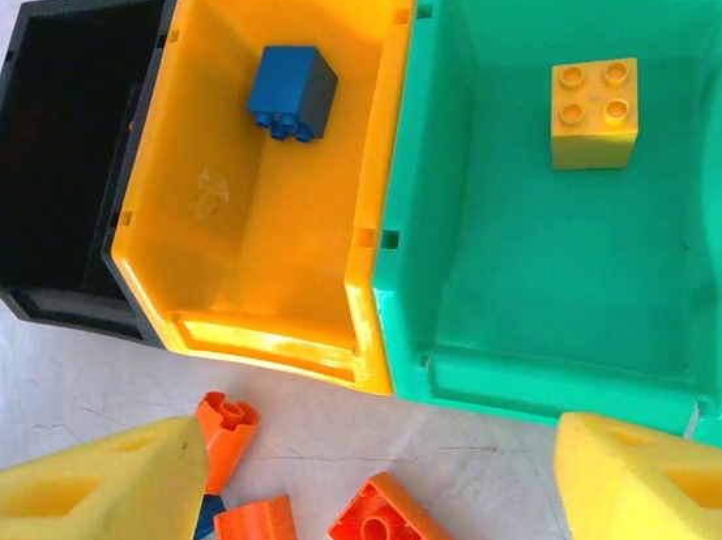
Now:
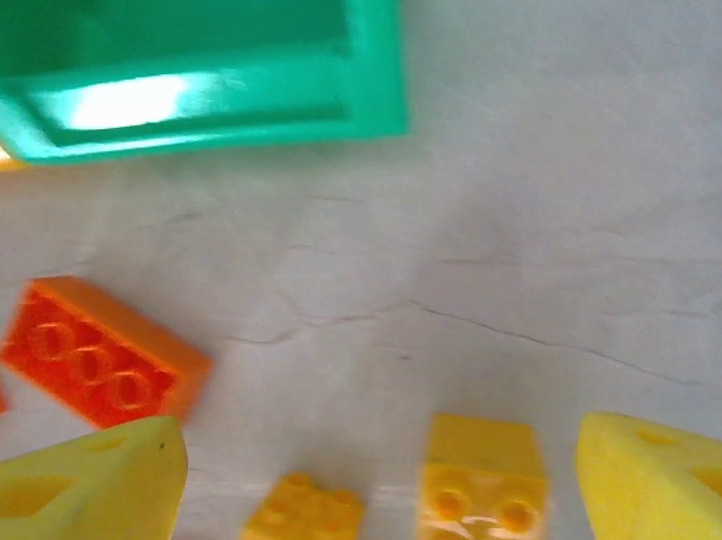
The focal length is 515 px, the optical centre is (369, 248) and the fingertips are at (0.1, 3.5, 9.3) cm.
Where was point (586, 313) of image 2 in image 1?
out of view
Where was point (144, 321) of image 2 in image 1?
[439, 529]
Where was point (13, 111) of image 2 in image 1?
[422, 374]
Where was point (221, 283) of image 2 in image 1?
[509, 513]
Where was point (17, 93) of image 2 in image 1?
[429, 364]
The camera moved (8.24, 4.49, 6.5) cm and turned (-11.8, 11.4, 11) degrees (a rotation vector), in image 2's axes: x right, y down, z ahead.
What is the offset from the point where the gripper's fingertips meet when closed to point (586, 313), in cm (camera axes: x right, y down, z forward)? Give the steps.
Match in image 1: out of view, so can't triangulate
Depth ≈ 15.8 cm
Right of the camera = (x - centre x) × depth / focal length = (586 - 369) × 15.8 / 515 = 6.7 cm
Down from the camera = (y - centre y) × depth / focal length = (313 - 248) × 15.8 / 515 = 2.0 cm
Offset = (right, down, depth) - fingertips = (6.7, 2.0, 15.8) - (0.1, 3.5, 9.3) = (6.6, -1.5, 6.5) cm
If I closed now, would that point be between the fingertips? no
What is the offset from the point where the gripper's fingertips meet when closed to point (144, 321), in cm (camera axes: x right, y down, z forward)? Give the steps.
Match in image 1: (439, 529)
Lens distortion: small
Corrected for the turn = (439, 529) rotated by (11.8, -11.4, -11) degrees = (373, 394)
Disparity in x = 373 - 144 = 229 px
Pixels from centre = 373 - 369 = 4 px
Depth = (focal length × move right - pixels from centre × move ahead) / disparity = (515 × 8.24 - 4 × 6.5) / 229 = (4243.6 - 26) / 229 = 4217.6 / 229 = 18.4 cm
Right of the camera = (x - centre x) × depth / focal length = (144 - 369) × 18.4 / 515 = -8.0 cm
Down from the camera = (y - centre y) × depth / focal length = (321 - 248) × 18.4 / 515 = 2.6 cm
Offset = (right, down, depth) - fingertips = (-8.0, 2.6, 18.4) - (0.1, 3.5, 9.3) = (-8.1, -0.9, 9.1) cm
If I closed now, would that point be between the fingertips? no
